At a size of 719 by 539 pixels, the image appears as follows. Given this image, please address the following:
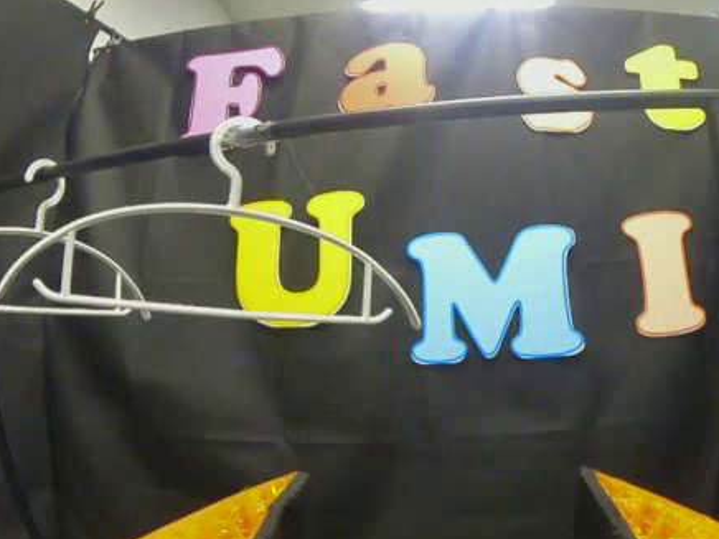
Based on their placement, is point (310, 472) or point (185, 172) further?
point (185, 172)

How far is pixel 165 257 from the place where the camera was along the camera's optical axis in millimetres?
1233

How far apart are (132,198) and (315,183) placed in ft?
1.609

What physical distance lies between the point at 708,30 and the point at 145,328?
1731 millimetres

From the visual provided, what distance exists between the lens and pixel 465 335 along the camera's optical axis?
108.5 cm

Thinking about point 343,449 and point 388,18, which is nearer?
point 343,449

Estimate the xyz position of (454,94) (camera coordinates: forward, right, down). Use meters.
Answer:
(1.240, 0.227, -0.498)

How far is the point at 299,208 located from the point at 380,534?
849 mm

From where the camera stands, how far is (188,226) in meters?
1.249

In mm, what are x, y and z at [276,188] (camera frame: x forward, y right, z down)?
(1259, -206, -220)

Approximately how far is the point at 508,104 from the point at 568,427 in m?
0.840

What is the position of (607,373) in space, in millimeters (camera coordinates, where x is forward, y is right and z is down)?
(997, 512, 253)

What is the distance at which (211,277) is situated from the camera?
119.9 cm

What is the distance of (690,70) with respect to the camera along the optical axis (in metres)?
1.107

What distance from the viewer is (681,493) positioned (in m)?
0.895

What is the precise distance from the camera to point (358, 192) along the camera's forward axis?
4.001ft

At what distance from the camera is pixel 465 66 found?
1.255m

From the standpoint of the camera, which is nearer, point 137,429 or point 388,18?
point 137,429

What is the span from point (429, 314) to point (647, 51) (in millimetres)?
986

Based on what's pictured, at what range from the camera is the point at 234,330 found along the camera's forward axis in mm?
1099

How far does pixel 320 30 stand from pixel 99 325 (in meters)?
1.060
